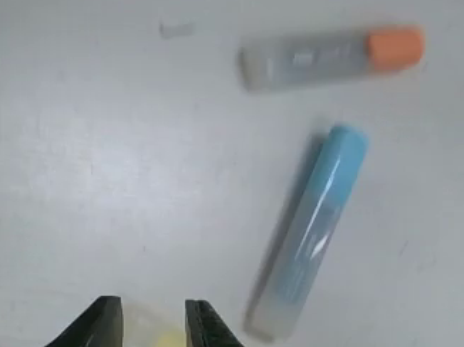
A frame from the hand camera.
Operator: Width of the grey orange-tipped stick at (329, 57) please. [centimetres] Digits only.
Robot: 2.6
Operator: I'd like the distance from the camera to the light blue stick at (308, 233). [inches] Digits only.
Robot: 11.2
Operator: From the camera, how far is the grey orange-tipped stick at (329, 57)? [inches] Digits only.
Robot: 11.7
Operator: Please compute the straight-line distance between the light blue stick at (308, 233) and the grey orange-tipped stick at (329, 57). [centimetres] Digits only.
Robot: 9.6
